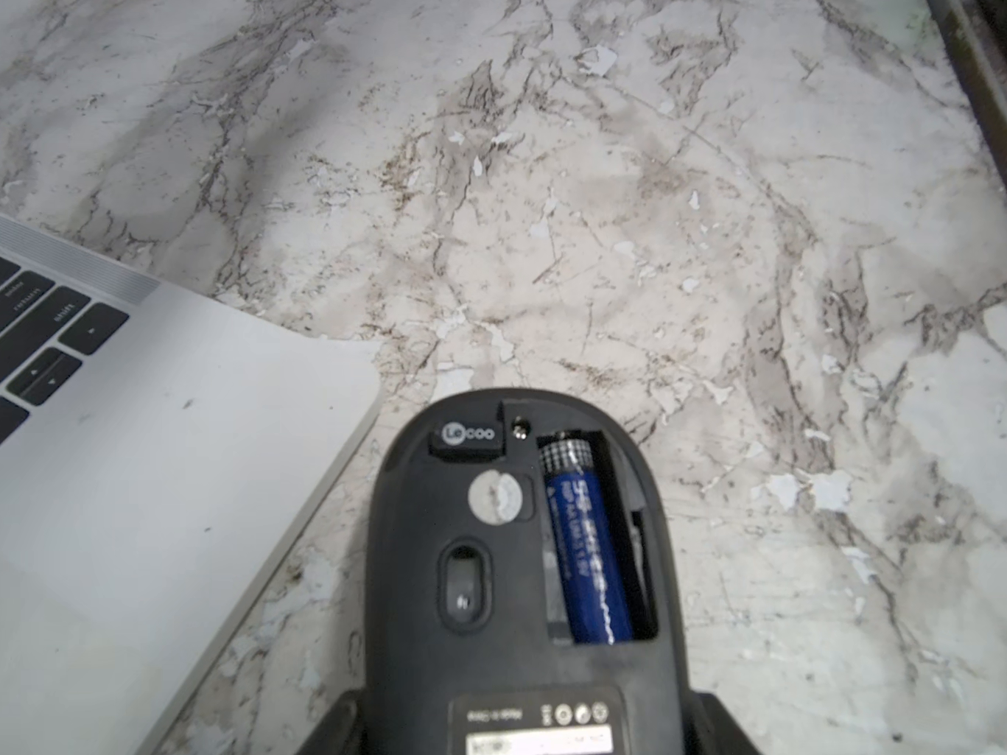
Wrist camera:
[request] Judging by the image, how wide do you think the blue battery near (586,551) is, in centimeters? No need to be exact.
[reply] 1 cm
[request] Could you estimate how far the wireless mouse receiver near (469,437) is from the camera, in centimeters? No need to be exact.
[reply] 10 cm
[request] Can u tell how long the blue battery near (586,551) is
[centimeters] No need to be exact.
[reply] 4 cm
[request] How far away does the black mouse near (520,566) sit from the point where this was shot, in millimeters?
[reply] 86 mm
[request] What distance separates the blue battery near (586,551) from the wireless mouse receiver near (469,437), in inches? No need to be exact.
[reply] 1 in
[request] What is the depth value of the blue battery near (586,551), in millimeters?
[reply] 88 mm
